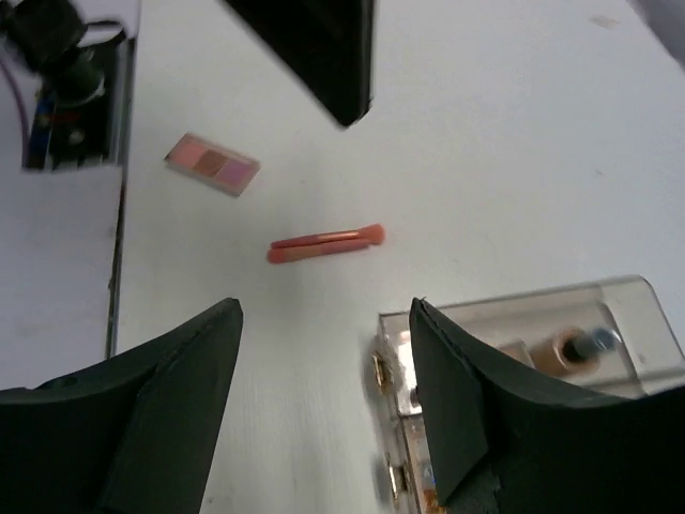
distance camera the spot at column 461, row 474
Roughly 3.5 inches.

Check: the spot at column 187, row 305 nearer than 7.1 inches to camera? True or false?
false

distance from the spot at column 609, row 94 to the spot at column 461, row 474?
My estimate is 23.3 inches.

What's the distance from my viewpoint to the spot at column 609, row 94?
About 20.5 inches from the camera.

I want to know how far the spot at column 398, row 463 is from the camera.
Looks like 13.7 inches.

